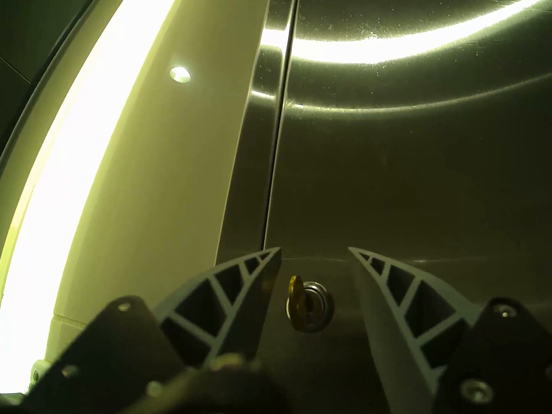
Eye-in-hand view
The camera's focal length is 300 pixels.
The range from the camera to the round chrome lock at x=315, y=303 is 13.5 cm.
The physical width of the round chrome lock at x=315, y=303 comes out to 2.2 cm.
